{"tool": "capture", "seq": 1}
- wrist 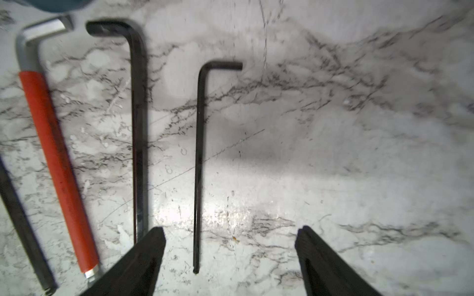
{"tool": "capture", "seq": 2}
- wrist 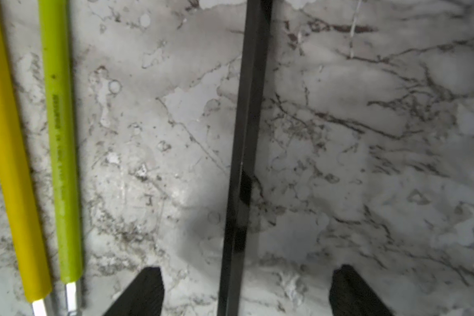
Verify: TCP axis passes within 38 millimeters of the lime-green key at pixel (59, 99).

No.

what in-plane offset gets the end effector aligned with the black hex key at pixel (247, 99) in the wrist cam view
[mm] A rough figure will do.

Roughly 1 millimeter to the left and 54 millimeters up.

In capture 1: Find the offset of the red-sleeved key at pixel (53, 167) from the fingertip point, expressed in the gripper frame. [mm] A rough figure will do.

It's 163 millimeters to the left, 4 millimeters up and 62 millimeters forward.

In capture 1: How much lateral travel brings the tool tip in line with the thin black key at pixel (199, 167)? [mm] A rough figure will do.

About 31 millimeters to the left.

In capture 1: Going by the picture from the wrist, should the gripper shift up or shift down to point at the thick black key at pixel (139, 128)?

Up, as the camera sees it.

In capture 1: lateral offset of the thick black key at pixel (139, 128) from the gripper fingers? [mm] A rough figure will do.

Best guess: 81 millimeters to the left.

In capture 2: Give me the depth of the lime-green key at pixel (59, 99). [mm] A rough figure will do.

It's roughly 99 millimeters from the lens.

